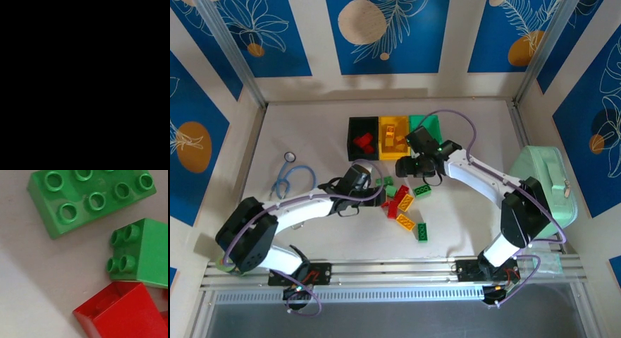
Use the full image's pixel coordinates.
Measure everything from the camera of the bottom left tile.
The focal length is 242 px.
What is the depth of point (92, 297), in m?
0.138
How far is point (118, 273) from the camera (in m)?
0.133
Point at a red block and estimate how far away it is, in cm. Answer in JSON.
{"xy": [124, 330], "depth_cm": 11.2}
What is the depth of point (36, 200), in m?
0.123
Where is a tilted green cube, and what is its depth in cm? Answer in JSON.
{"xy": [158, 252], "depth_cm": 12.1}
